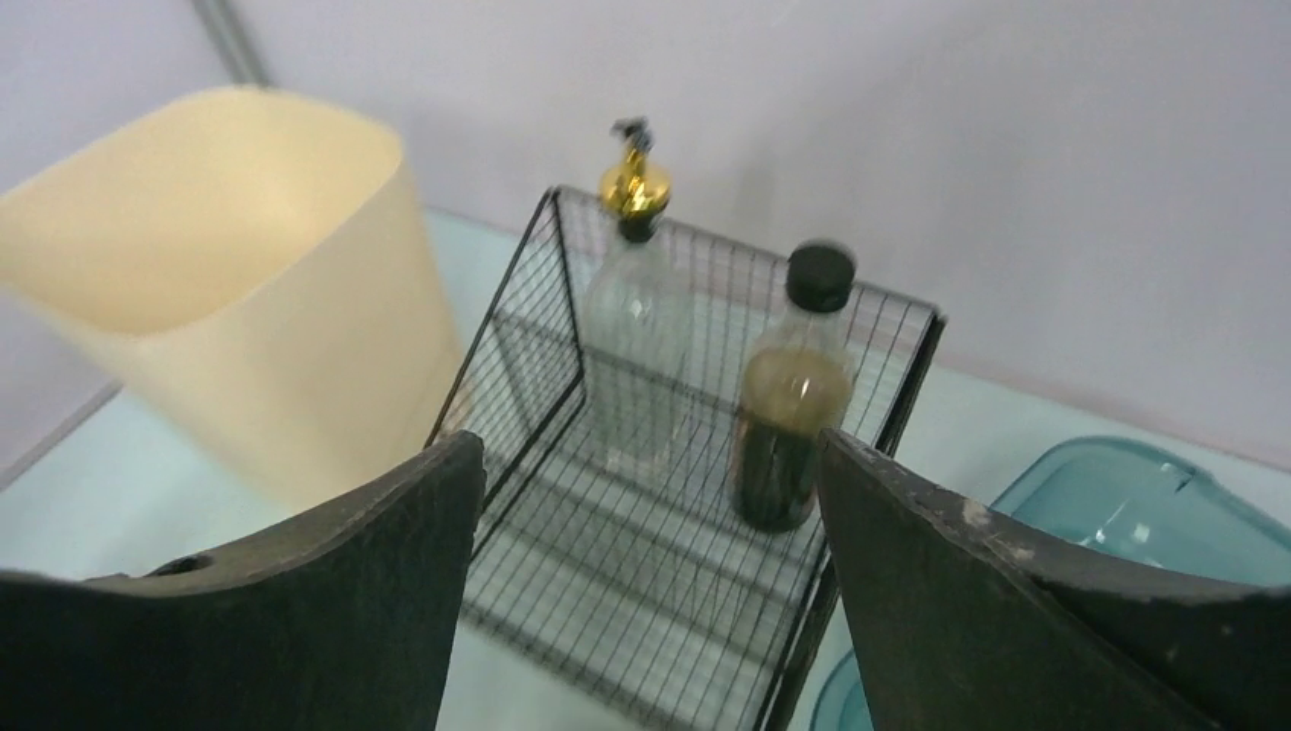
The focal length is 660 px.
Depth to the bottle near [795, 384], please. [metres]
0.362 m
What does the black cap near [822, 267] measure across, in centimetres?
2.9 cm
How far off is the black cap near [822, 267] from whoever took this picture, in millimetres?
301 mm
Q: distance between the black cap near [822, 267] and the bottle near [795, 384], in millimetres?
82 mm
